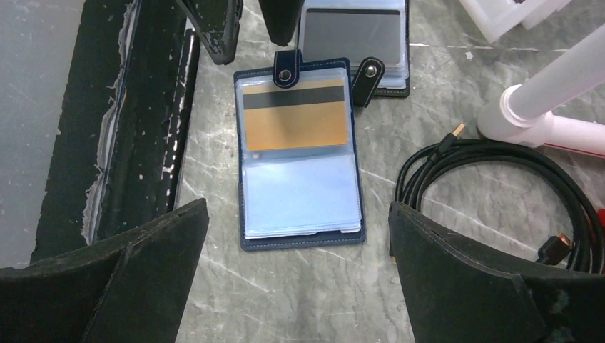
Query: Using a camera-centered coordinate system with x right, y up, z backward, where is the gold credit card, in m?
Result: -0.011, 0.044, -0.261
